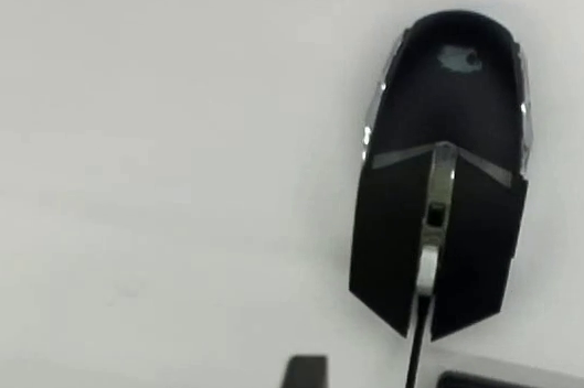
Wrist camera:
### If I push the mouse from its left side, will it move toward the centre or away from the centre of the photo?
away from the centre

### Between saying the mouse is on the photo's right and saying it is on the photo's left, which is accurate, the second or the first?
the first

